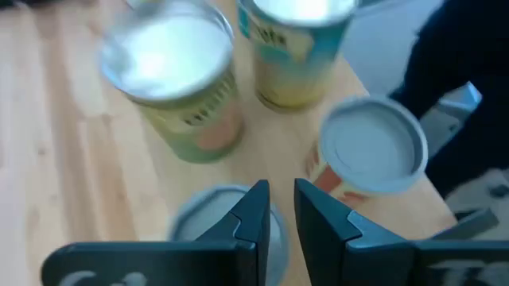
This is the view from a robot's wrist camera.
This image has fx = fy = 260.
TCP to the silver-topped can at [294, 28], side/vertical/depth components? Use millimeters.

10 mm to the right, then 67 mm up, then 57 mm forward

